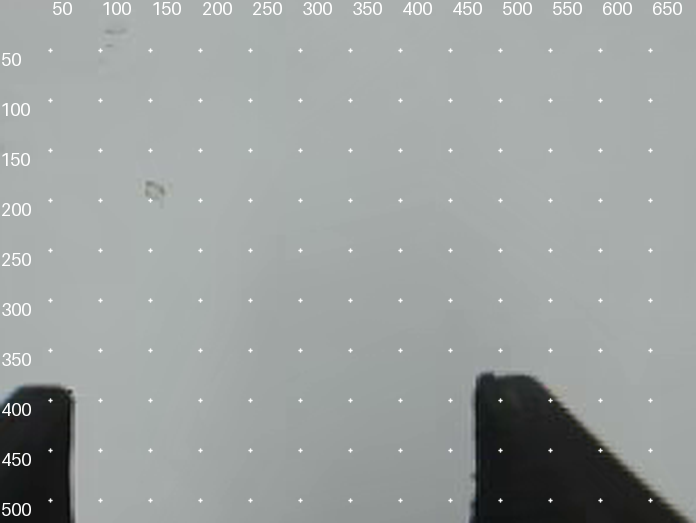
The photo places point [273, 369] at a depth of 37.9 cm.
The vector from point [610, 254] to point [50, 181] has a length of 20.4 cm.
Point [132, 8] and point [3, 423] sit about 38.5 cm from each other.
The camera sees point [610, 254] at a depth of 42.0 cm.
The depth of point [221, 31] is 46.5 cm.
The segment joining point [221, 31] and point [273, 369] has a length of 15.8 cm.
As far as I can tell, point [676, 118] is 46.1 cm from the camera.
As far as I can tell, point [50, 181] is 41.2 cm from the camera.
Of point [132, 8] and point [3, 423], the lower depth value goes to point [3, 423].
